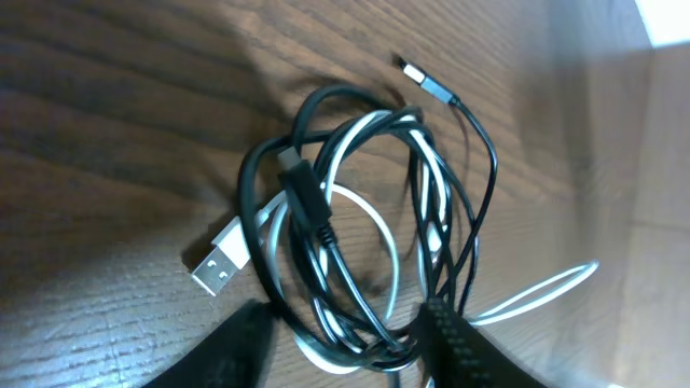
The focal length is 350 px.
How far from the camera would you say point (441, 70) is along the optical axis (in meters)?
0.212

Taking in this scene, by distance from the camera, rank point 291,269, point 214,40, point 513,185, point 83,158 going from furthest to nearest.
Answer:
point 513,185 > point 291,269 > point 214,40 > point 83,158

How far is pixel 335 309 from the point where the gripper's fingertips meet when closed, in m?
0.044

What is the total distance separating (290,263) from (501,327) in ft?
0.843

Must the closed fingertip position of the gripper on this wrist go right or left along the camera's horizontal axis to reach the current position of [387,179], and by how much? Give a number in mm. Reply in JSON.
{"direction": "right", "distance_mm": 22}

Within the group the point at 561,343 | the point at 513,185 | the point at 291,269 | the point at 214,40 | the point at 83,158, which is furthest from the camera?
the point at 561,343

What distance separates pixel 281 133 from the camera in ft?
0.455

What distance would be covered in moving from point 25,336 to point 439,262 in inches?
7.46

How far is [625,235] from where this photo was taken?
0.792 metres

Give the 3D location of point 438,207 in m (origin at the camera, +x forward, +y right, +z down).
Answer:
(0.206, 0.053, 0.008)

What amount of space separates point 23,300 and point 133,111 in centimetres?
5.7

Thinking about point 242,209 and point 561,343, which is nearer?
point 242,209

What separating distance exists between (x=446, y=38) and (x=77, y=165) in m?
0.199

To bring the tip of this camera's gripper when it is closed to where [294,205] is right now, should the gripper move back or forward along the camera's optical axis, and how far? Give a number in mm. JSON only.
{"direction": "forward", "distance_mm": 28}

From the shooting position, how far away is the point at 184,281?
11.8 cm

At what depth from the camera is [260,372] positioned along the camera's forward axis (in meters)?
0.091

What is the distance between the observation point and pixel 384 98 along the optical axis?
0.586 feet

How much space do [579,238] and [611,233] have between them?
0.804 feet

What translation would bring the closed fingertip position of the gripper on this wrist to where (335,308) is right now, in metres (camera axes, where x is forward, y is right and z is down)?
(0.042, -0.004, 0.011)

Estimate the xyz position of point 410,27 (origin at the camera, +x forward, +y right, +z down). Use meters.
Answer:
(0.188, 0.034, -0.090)

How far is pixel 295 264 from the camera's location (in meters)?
0.149

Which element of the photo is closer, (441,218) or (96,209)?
(96,209)

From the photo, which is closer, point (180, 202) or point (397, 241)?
point (180, 202)

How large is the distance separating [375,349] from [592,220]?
1.754 ft

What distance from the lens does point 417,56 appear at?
0.195 m

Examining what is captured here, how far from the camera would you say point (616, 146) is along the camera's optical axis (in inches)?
24.15

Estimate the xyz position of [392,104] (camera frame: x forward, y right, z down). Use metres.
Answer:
(0.184, 0.024, -0.047)
